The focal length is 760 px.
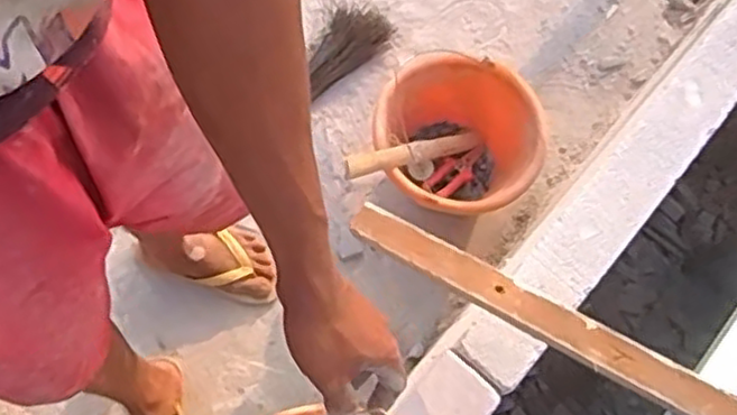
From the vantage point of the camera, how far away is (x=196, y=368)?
1.20 m

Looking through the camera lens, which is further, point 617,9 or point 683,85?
point 617,9

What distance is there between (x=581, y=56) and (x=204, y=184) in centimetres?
86.9

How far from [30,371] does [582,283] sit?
0.56m

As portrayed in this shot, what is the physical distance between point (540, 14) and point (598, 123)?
0.23 metres

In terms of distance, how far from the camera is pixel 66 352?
2.409 feet

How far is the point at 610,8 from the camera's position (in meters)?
1.40

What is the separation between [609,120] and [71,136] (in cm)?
100.4

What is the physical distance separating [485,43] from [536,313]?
2.582 ft

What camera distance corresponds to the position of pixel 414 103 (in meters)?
1.27

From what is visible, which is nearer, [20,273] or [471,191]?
[20,273]

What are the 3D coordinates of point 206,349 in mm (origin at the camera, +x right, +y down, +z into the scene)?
(-259, 227, 1210)

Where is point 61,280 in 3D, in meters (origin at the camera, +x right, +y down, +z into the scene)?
(-0.263, 0.063, 0.642)

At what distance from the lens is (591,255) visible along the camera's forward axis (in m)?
0.81

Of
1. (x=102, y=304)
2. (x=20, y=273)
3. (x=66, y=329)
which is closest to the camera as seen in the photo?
(x=20, y=273)

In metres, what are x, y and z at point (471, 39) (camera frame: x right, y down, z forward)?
(0.187, -0.304, 1.372)

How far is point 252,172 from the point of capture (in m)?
0.41

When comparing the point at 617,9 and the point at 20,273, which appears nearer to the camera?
the point at 20,273

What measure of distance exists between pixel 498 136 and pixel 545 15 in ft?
1.13

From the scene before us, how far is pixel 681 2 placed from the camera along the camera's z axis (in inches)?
55.25

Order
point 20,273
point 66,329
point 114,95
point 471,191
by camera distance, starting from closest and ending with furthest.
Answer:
point 114,95, point 20,273, point 66,329, point 471,191

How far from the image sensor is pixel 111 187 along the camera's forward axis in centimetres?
64.4

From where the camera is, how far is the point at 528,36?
1384mm
